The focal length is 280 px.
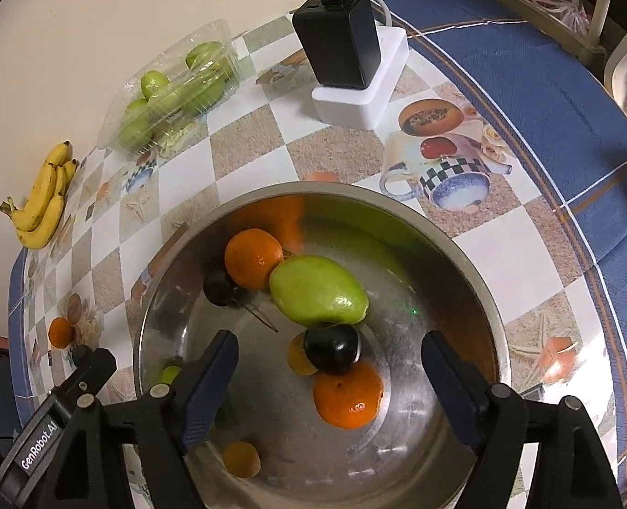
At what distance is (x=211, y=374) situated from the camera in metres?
0.083

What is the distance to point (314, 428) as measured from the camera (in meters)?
0.149

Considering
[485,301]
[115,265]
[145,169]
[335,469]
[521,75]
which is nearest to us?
[485,301]

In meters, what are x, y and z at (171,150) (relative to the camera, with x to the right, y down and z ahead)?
(-0.153, -0.112, 0.257)

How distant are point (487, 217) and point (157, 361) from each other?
0.249 m

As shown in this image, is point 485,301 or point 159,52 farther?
point 159,52

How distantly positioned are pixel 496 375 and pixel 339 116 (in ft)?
0.645

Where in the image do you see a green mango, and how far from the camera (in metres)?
[318,291], 0.137 metres

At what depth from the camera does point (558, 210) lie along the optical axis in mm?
134

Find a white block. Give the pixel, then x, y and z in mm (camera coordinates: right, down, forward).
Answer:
(366, 98), at (35, -109, 169)

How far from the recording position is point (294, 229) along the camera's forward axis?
17.5 cm

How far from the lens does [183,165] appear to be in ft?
0.796

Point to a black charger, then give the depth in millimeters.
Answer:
(343, 43), 132 millimeters

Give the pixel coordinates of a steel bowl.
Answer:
(329, 189)

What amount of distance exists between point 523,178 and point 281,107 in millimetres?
207

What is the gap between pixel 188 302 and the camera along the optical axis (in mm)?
189

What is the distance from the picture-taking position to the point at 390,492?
0.394ft

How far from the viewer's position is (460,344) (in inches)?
5.06

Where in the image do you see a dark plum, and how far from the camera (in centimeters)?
(333, 348), 11.8 centimeters

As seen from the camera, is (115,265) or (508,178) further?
(115,265)

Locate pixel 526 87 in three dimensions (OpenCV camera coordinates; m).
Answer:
(0.190, -0.155, 0.164)

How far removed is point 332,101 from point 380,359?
0.174 m
